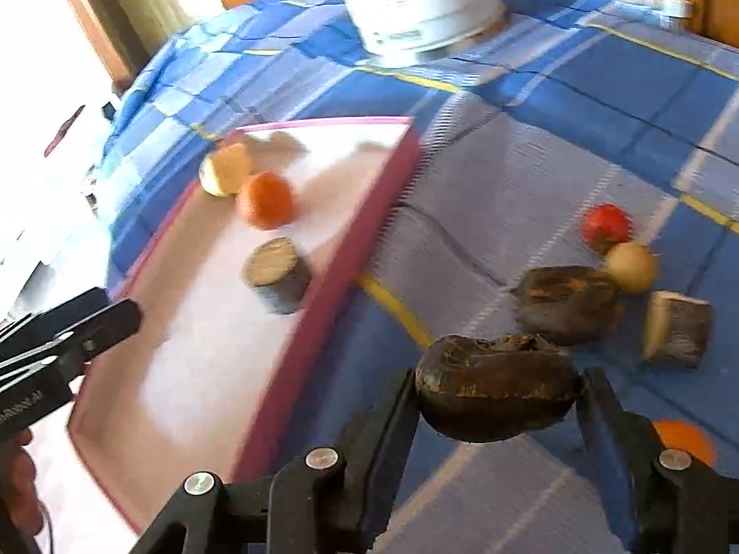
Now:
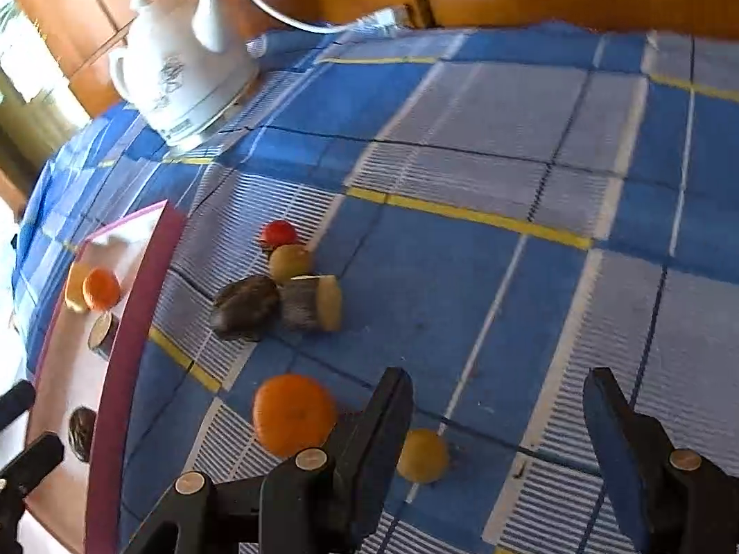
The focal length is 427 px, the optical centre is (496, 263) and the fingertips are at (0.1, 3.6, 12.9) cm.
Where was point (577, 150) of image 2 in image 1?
out of view
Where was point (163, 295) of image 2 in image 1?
[392, 242]
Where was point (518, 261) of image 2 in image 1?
out of view
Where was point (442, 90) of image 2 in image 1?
out of view
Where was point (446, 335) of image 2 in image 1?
out of view
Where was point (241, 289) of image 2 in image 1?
[575, 285]
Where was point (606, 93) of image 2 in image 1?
out of view
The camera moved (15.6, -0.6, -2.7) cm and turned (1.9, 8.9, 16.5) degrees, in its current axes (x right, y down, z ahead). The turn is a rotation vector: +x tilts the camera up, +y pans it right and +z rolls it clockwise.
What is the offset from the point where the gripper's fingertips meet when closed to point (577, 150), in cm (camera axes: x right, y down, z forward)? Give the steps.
In image 1: out of view, so can't triangulate
Estimated depth ≈ 25.2 cm
Right of the camera ≈ 5.0 cm
Down from the camera ≈ -6.9 cm
From the fingertips = (right, down, depth) - fingertips = (5.0, -6.9, 25.2) - (0.1, 3.6, 12.9) = (4.9, -10.5, 12.3) cm
Would closing now pinch that exact spot? no
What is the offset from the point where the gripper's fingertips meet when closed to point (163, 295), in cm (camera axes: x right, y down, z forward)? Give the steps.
In image 1: (392, 242)
Lens distortion: too large to triangulate
Estimated depth ≈ 23.6 cm
Right of the camera ≈ -23.8 cm
Down from the camera ≈ 2.3 cm
From the fingertips = (right, down, depth) - fingertips = (-23.8, 2.3, 23.6) - (0.1, 3.6, 12.9) = (-23.9, -1.3, 10.7) cm
Would closing now pinch that exact spot? no
